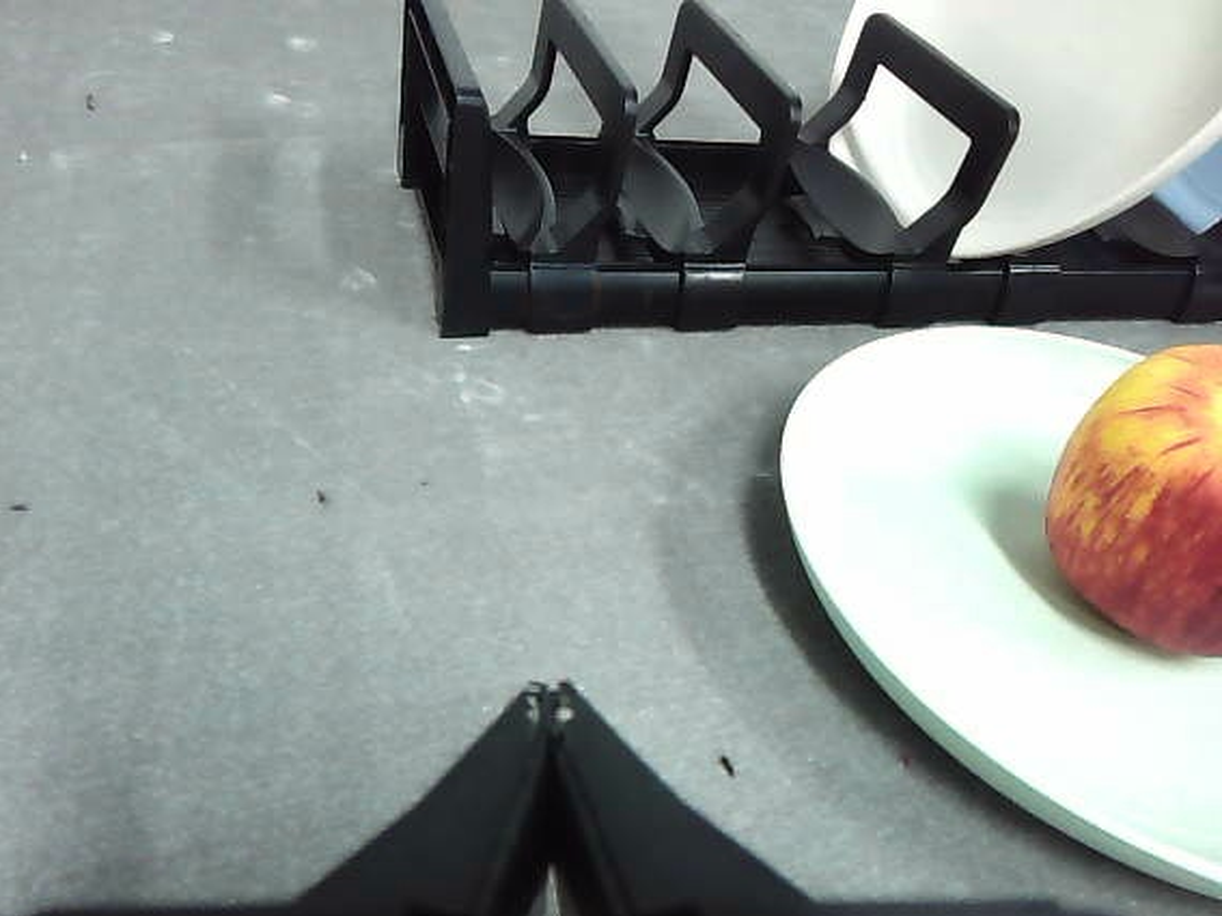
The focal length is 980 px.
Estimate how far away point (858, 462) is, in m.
0.294
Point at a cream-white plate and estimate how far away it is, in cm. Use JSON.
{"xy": [1093, 110], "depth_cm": 35.0}
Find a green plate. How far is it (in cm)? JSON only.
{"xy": [923, 559], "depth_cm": 27.3}
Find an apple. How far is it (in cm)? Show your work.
Pixel: (1147, 529)
Edge pixels: (1133, 367), (1133, 632)
Apparent span = 632 - 367 = 265 px
Real span ≈ 6.6 cm
Distance = focal length · real span / apparent span = 980 · 6.6 / 265 = 24.4 cm
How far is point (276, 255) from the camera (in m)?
0.347
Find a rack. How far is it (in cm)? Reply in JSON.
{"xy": [707, 281], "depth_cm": 34.1}
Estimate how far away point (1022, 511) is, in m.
0.295
